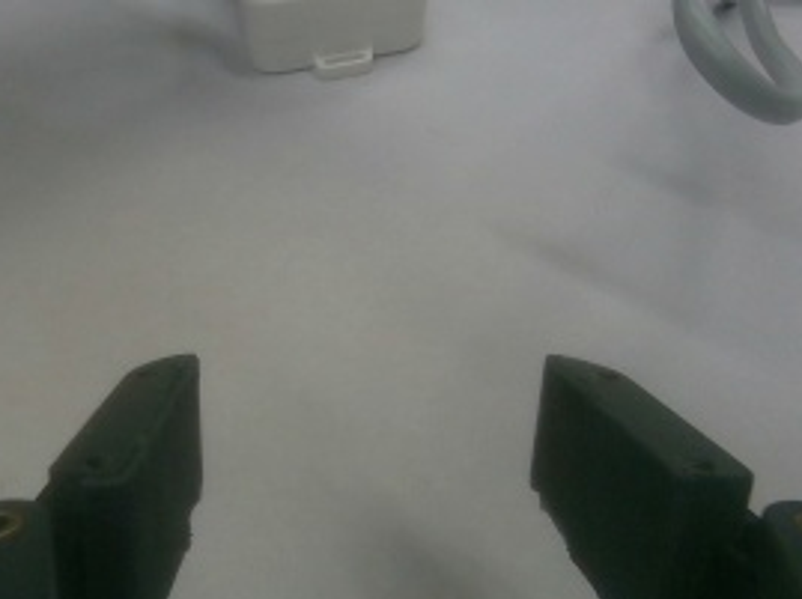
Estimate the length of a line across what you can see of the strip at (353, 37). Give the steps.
Real size ≈ 6.8 cm
Endpoints: (242, 37), (421, 37)
Size in pixels = 421 - 242 = 179 px
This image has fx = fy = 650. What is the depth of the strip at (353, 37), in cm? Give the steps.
Distance from the camera = focal length × real size / size in pixels = 650 × 6.8 / 179 = 24.7 cm
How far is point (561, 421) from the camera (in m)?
0.092
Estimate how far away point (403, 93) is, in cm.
23.6
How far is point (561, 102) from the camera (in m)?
0.225
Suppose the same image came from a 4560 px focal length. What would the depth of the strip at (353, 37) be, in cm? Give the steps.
Distance from the camera = focal length × real size / size in pixels = 4560 × 6.8 / 179 = 173.2 cm
